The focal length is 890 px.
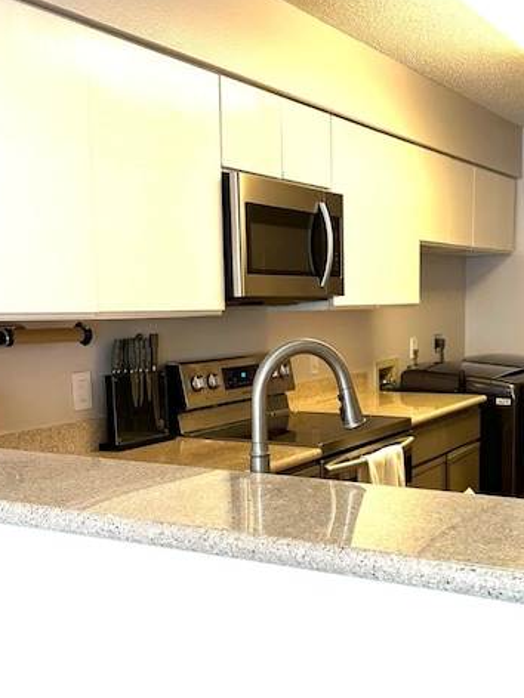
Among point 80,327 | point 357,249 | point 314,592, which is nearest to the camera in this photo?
point 314,592

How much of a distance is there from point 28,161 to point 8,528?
0.98 metres

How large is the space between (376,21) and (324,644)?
2.54 meters

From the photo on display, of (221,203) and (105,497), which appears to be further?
(221,203)

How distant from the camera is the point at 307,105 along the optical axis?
306 centimetres

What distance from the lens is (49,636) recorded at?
1302mm

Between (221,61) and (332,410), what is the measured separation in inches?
68.7

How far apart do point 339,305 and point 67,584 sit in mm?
2140

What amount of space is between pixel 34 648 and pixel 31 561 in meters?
0.14

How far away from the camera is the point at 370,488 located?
3.97 ft

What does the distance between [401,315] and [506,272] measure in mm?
941

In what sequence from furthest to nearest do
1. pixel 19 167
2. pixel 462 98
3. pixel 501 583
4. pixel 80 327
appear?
pixel 462 98 > pixel 80 327 > pixel 19 167 > pixel 501 583

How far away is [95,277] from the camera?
87.0 inches

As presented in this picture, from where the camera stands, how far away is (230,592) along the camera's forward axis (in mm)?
1110

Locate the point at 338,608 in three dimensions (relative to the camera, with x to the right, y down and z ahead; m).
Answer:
(0.09, 0.31, 1.03)

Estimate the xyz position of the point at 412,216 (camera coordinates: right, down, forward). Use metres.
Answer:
(0.64, -0.55, 3.78)

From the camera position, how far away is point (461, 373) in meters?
4.23

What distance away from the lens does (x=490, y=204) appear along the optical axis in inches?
185

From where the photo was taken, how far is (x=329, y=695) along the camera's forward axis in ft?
3.42

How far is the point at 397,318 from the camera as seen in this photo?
4.53 m

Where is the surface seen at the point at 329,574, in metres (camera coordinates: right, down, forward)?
(0.08, 0.27, 1.02)

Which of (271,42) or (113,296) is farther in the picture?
(271,42)

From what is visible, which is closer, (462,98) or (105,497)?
(105,497)
